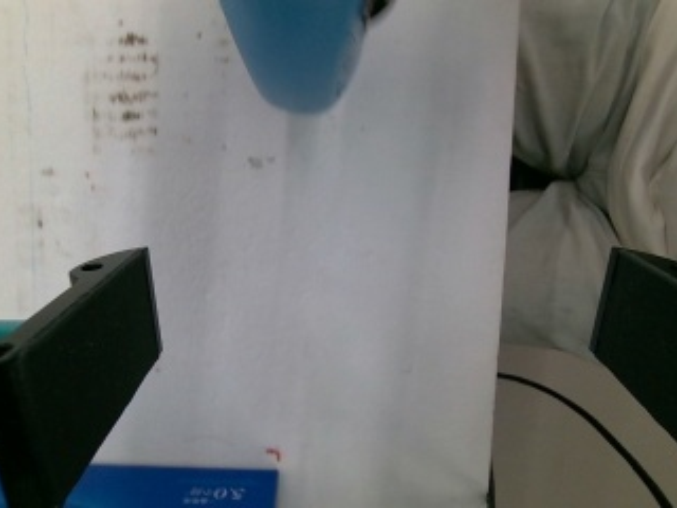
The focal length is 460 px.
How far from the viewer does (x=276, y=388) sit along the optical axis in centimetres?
29.7

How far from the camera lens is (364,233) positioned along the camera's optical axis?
0.29m

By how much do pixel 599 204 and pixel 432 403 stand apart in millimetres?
277

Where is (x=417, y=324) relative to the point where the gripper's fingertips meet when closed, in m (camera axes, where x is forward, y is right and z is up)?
(0.187, 0.043, -0.039)

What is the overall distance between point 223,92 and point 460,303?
0.20m

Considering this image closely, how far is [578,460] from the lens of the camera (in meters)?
0.95

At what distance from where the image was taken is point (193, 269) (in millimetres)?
287

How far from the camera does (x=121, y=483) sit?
27.5 centimetres

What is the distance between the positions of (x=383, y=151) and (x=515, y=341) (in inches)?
10.47

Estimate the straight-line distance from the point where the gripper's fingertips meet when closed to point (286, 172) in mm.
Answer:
188

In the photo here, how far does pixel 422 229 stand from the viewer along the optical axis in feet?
0.97

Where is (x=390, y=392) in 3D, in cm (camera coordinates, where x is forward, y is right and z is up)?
(30.3, 3.4, -9.1)

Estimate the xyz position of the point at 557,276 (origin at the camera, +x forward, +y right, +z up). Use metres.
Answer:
(0.423, 0.201, -0.020)

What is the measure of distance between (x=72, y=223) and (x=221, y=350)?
0.12m

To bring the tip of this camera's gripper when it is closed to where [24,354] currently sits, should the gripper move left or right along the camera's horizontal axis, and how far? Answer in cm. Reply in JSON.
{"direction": "left", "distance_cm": 5.0}

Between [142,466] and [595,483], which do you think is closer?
[142,466]

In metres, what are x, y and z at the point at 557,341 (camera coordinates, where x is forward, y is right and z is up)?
(0.438, 0.209, -0.084)

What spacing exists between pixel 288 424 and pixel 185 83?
0.737ft

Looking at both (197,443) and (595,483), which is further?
(595,483)

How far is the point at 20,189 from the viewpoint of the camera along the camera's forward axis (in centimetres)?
27.6

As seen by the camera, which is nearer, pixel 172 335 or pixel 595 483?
pixel 172 335

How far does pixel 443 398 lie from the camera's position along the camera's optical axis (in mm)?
306

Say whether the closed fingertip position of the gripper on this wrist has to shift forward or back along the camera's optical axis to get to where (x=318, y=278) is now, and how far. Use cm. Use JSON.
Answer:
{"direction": "forward", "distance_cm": 18.0}

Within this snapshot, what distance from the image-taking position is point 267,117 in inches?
11.19

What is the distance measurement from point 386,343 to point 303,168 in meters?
0.12

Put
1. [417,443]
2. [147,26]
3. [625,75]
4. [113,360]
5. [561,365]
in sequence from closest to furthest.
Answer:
1. [113,360]
2. [147,26]
3. [417,443]
4. [625,75]
5. [561,365]

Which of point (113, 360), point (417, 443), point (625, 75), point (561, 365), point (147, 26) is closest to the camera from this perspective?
point (113, 360)
